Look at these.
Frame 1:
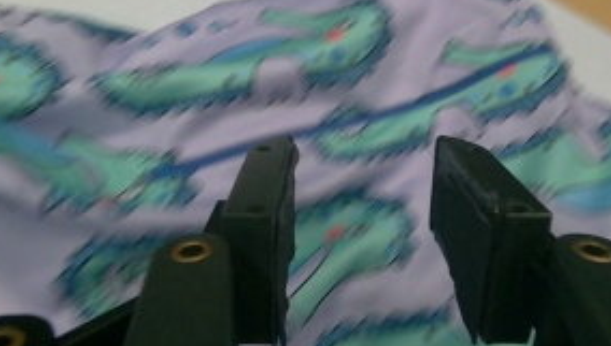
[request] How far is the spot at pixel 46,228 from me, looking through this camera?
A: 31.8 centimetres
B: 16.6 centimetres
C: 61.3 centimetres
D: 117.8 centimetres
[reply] B: 16.6 centimetres
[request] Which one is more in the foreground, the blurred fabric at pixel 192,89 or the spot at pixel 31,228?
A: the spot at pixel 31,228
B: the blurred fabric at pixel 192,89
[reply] A: the spot at pixel 31,228
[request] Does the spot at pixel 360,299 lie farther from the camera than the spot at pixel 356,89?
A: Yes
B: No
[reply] B: No
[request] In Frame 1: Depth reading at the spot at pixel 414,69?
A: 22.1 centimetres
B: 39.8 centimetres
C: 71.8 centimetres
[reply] A: 22.1 centimetres
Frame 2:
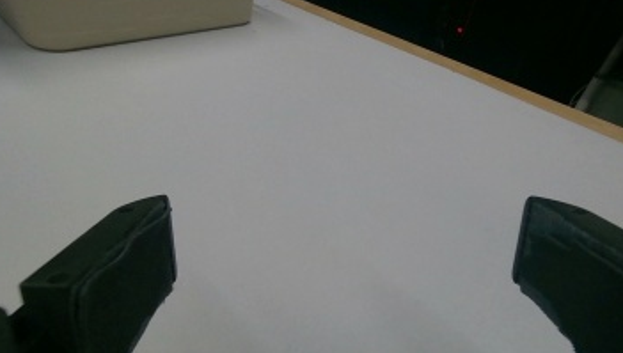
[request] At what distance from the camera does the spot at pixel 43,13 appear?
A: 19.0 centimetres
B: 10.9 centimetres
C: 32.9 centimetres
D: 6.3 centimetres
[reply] C: 32.9 centimetres
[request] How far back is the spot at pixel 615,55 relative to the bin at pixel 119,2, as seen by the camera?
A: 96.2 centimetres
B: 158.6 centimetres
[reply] A: 96.2 centimetres
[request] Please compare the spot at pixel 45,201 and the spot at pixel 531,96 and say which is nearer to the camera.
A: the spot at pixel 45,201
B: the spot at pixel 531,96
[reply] A: the spot at pixel 45,201
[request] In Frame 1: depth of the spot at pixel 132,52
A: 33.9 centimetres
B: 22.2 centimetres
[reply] B: 22.2 centimetres
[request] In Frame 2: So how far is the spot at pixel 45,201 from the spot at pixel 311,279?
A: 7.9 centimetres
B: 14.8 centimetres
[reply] B: 14.8 centimetres
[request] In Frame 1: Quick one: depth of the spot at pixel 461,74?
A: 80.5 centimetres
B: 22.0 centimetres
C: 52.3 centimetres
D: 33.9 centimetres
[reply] B: 22.0 centimetres
